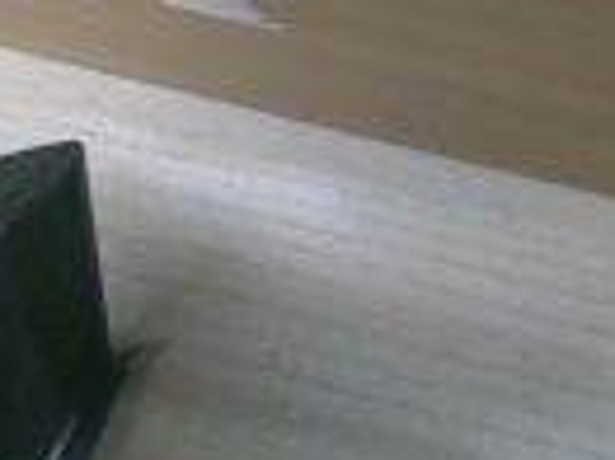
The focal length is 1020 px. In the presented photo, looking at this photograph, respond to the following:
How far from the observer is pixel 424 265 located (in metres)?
0.101

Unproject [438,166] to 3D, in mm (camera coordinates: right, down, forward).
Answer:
(14, -6, 104)

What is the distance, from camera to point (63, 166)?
8.0 centimetres

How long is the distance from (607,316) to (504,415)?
0.53 inches

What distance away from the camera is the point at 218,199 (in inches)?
4.20

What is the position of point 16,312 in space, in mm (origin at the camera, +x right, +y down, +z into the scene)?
(-19, 5, 75)

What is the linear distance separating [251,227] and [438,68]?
0.028m

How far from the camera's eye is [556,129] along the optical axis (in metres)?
0.090

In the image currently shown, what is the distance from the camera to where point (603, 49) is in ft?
0.248

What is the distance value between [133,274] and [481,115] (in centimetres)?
3.8

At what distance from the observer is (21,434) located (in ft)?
0.252

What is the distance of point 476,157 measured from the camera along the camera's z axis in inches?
3.99

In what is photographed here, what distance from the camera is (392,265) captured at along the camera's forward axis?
3.98 inches

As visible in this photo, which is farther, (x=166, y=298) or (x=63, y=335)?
(x=166, y=298)

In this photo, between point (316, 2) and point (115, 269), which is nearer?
point (316, 2)

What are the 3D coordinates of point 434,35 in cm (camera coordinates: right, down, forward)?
(1.0, -1.6, 8.3)

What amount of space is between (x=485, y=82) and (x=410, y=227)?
20 mm

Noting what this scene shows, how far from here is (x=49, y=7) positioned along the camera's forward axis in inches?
4.07

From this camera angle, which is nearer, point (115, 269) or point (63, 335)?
point (63, 335)

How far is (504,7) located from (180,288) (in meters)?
0.045
